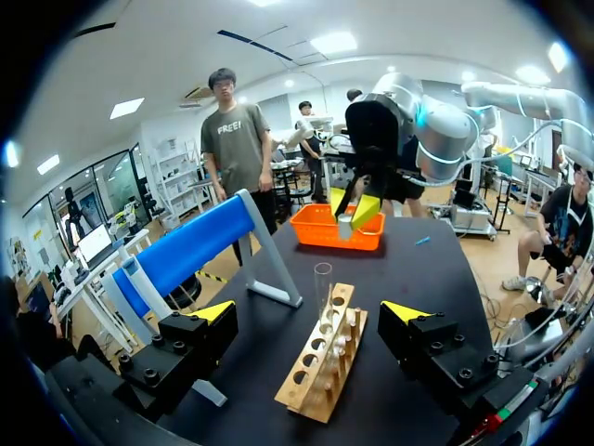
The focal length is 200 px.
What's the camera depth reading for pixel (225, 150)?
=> 1.01 m
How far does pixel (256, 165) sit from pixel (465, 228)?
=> 2.15 m
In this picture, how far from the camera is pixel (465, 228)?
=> 1.64 m
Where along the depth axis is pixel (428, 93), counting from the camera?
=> 3.42 m
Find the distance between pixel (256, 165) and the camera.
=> 1.09 m
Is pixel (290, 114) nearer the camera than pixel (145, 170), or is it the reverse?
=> pixel (145, 170)
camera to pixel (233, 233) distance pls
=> 0.33 m
